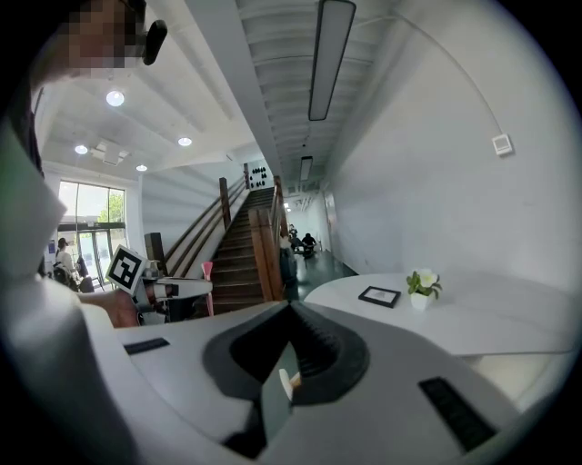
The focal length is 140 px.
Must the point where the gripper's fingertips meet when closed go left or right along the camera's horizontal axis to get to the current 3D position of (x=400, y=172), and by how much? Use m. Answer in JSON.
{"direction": "right", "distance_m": 0.954}

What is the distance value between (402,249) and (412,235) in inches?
8.19

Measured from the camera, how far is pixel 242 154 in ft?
17.131

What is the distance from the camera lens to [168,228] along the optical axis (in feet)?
4.972

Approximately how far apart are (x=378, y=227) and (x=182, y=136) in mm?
6555

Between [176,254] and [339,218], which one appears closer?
[176,254]

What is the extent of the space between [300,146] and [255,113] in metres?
1.354

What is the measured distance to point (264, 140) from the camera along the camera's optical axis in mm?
1710

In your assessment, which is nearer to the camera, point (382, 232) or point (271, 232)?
point (271, 232)

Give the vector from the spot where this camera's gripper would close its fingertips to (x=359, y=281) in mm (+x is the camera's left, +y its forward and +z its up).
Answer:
(-376, 587, -211)

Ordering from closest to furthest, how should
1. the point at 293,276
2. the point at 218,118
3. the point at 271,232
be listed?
the point at 271,232, the point at 293,276, the point at 218,118

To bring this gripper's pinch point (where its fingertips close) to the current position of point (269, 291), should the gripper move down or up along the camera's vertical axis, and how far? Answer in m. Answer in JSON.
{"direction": "down", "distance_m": 0.435}

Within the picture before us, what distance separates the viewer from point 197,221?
2162 millimetres

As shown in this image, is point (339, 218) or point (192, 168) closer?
point (192, 168)

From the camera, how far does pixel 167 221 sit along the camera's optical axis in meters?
1.510

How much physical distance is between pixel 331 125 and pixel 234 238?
2.801m

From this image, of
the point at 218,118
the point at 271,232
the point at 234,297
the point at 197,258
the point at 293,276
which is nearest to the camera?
the point at 271,232

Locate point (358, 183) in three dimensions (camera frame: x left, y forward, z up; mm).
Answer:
(-952, 1804, 748)

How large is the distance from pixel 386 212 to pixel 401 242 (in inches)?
14.16

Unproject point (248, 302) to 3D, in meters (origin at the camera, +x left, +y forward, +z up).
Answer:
(0.564, 1.594, -0.873)

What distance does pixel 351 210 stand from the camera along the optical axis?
2.285m

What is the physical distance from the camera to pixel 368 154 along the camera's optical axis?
137.6 cm

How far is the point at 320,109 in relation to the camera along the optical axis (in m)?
1.083

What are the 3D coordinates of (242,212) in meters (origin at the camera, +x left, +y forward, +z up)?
(1.433, 3.716, 0.611)

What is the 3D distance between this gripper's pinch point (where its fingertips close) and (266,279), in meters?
1.078

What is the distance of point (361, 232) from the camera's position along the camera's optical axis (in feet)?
6.612

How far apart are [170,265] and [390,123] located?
292.8 centimetres
